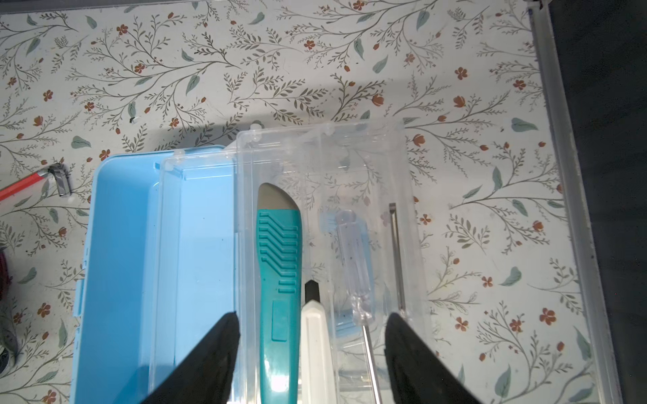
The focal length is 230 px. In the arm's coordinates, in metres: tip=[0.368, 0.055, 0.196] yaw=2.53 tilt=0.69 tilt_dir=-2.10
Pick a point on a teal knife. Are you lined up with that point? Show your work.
Teal knife: at (277, 215)
Where the gripper would land, going straight down: (316, 295)
Error right in the image ≈ -0.027 m
Error up in the image ≈ 0.053 m
Image right, in the arm's axes = (cos(yaw), sin(yaw)) = (cos(2.53), sin(2.53)) = (-0.819, 0.574)
Image up, in the arm's axes = (-sin(yaw), cos(yaw)) = (-0.574, -0.819)
Move = error right × image right + error up × image up = -0.027 × (-0.819, 0.574) + 0.053 × (-0.574, -0.819) = (-0.008, -0.059) m
Target = tip + move = (0.368, 0.055) + (-0.008, -0.059) = (0.360, -0.004) m
Length of the move = √((-0.008)² + (-0.059)²) = 0.060 m
Lined up (within 0.02 m)? 0.060 ≥ 0.02, so no
